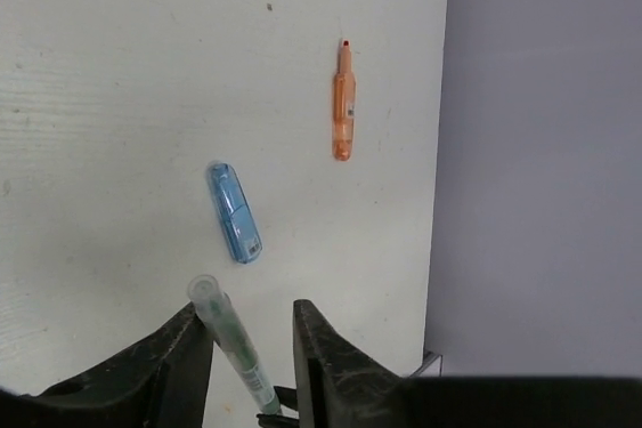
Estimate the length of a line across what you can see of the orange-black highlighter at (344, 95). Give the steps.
Physical size ≈ 11.7 cm
Edge pixels: (342, 160), (346, 40)
Apparent size = sqrt((346 - 342)^2 + (160 - 40)^2) = 120 px
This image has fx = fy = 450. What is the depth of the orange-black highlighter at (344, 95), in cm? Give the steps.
Distance from the camera = focal length * physical size / apparent size = 450 * 11.7 / 120 = 43.9 cm
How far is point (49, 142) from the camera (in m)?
0.250
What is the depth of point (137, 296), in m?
0.310
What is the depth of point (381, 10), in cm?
49.4
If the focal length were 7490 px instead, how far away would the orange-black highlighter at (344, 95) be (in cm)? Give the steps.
Distance from the camera = focal length * physical size / apparent size = 7490 * 11.7 / 120 = 730.3 cm
